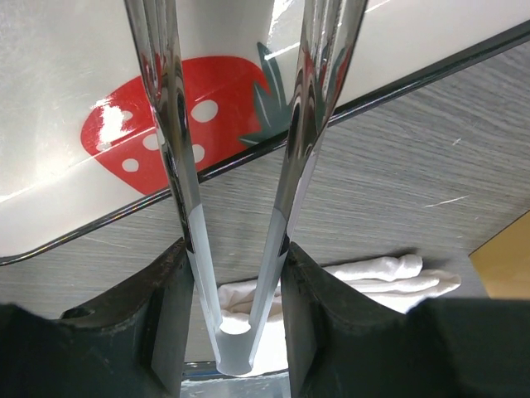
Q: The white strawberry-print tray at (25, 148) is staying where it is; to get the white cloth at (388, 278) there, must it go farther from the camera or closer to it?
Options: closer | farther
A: closer
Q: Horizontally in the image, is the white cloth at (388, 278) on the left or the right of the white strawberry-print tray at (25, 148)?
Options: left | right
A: right
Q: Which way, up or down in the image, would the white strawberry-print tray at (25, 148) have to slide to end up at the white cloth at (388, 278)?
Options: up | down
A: down
